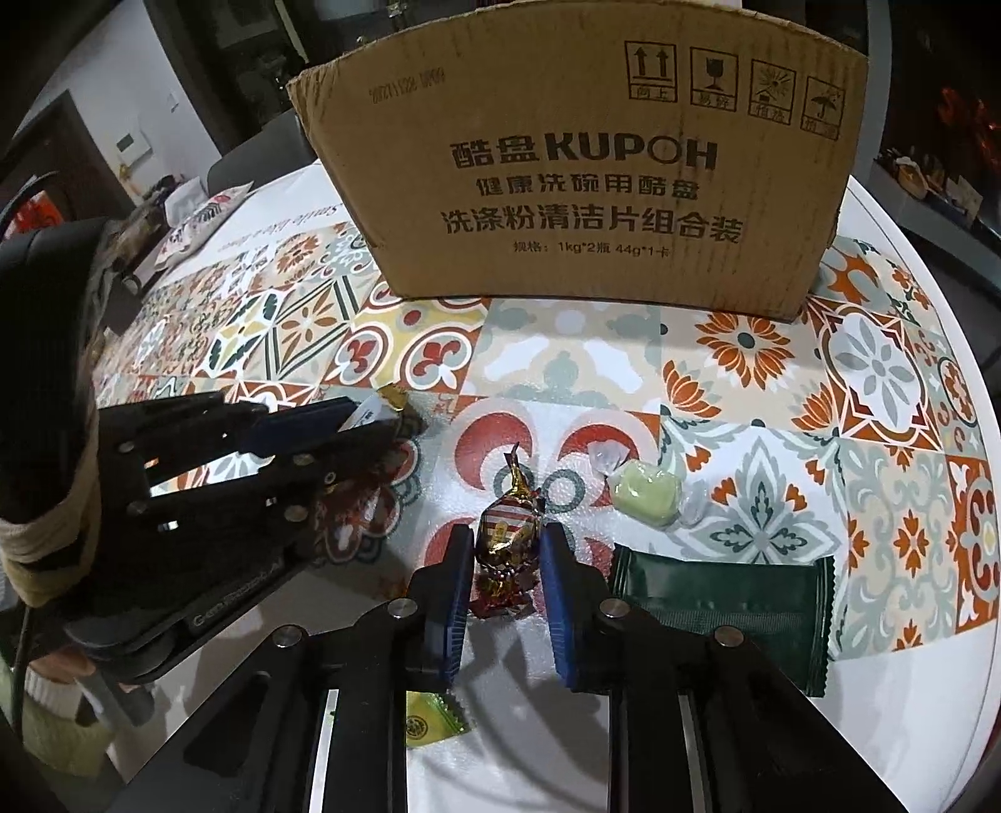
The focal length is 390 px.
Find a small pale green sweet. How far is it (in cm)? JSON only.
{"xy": [644, 492], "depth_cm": 12.9}
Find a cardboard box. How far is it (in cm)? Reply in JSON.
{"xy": [537, 147], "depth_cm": 11.6}
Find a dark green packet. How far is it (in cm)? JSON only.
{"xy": [780, 605], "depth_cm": 9.7}
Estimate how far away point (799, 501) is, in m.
0.121
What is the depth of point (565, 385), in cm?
16.9
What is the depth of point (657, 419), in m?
0.152
